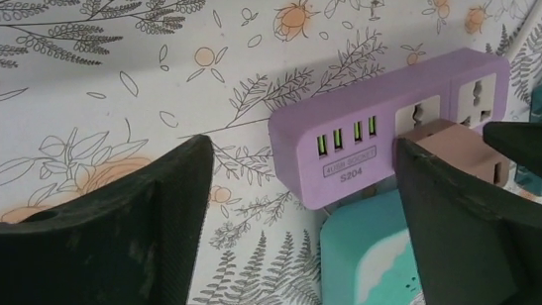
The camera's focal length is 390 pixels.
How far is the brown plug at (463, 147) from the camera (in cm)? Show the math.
Real size: about 4.9 cm
Edges: (421, 127), (508, 170)
Apparent size = sqrt((508 - 421)^2 + (170 - 127)^2) = 97 px
Distance from the camera = focal length * real size / apparent size = 390 * 4.9 / 97 = 19.7 cm
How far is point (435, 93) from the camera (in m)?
0.22
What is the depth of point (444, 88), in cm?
22.4
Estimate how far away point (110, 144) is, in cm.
17.3
